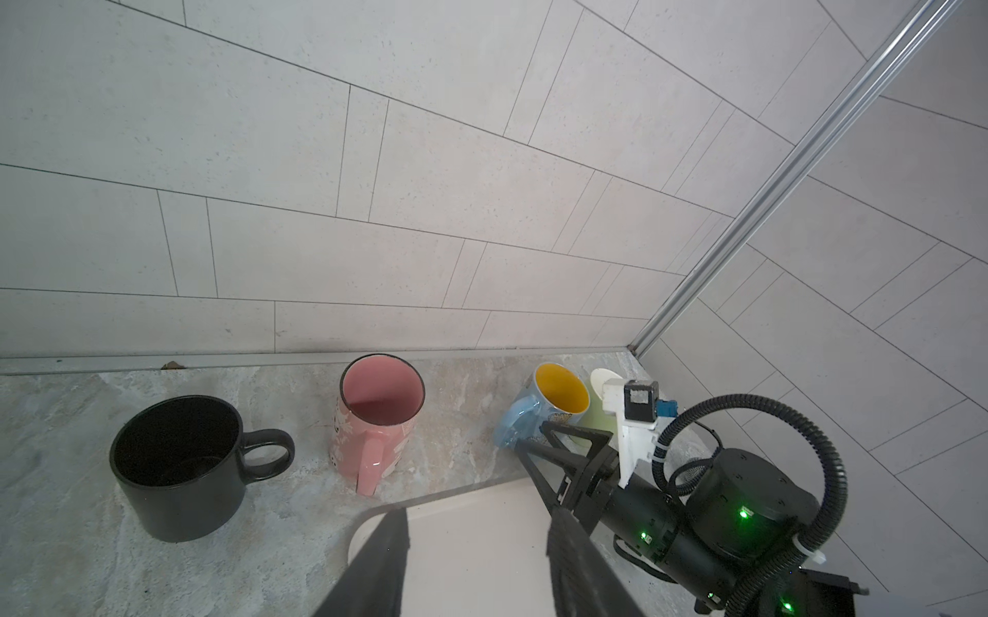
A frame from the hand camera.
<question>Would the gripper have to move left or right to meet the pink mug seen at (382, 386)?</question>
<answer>left</answer>
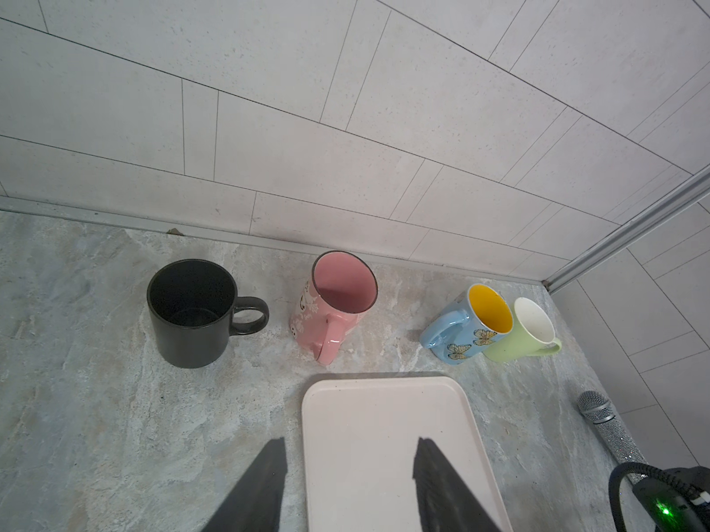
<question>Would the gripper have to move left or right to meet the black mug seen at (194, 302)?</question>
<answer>left</answer>
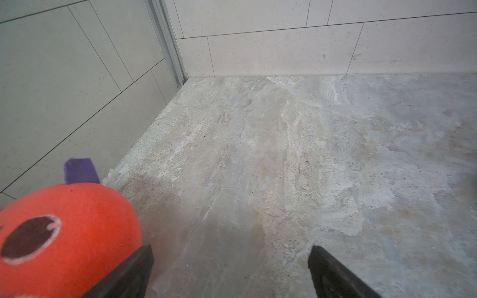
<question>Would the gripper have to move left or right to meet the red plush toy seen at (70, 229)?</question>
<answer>left</answer>
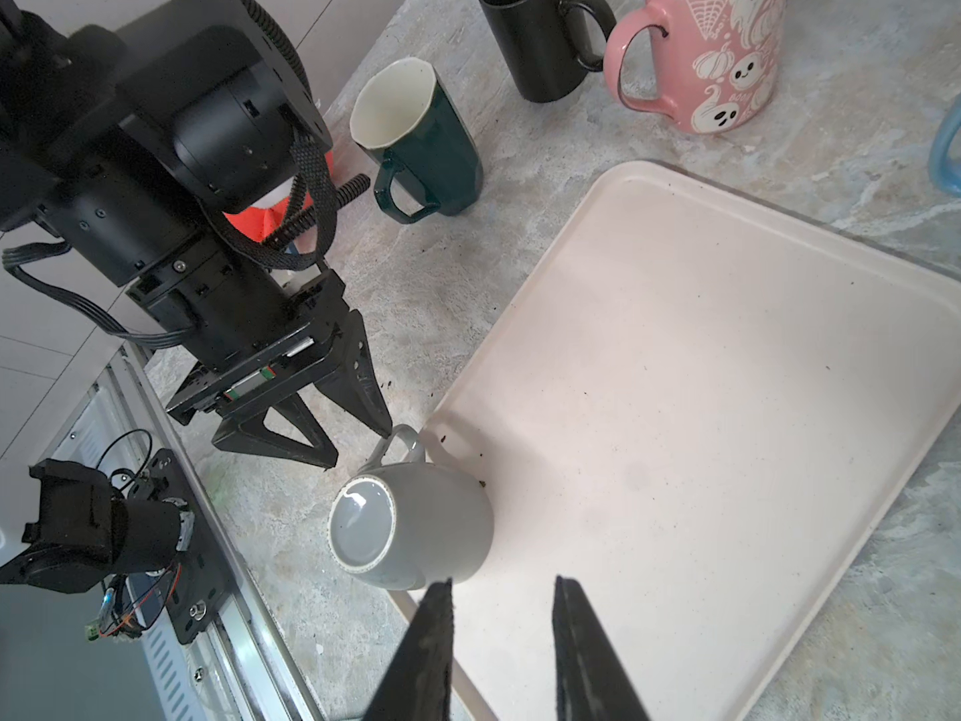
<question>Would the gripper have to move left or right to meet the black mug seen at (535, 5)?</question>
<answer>right</answer>
